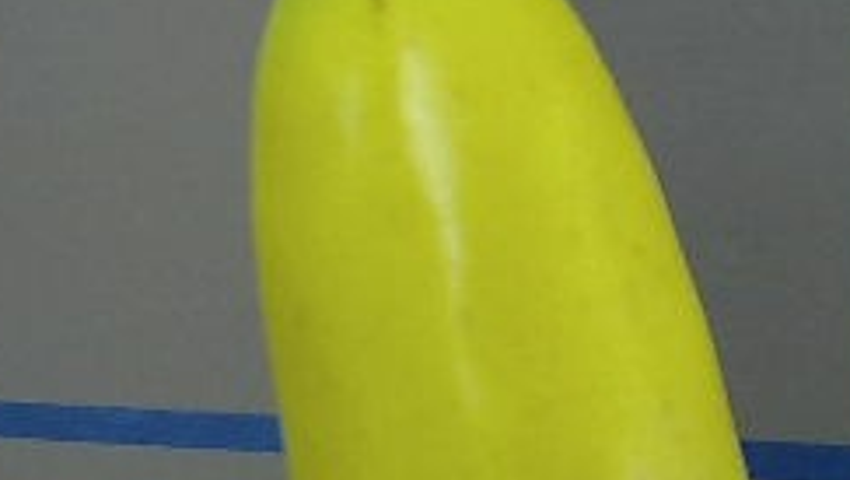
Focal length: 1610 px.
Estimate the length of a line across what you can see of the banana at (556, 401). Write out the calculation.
Physical span ≈ 4.0 cm
Edges: (287, 445), (718, 375)
Span in pixels = √((718 - 287)² + (445 - 375)²) = 437 px
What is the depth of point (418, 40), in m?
0.146
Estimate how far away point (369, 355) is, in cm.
13.9
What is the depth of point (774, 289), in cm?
39.1
